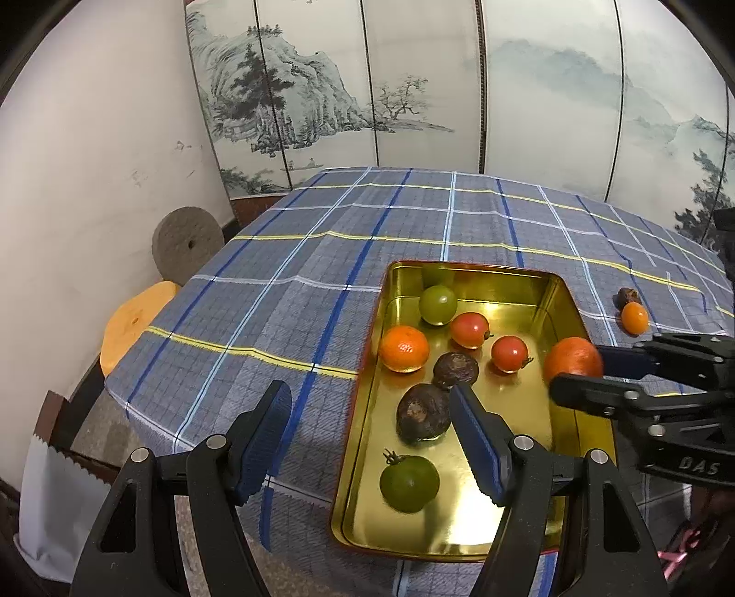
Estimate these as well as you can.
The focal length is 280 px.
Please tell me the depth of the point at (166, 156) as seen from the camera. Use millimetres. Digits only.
1063
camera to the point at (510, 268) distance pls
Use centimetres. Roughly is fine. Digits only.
24
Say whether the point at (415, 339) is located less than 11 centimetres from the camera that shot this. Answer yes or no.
no
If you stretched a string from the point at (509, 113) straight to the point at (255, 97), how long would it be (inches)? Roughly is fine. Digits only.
45
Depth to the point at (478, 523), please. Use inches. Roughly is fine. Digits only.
5
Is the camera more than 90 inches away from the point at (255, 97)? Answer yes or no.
no
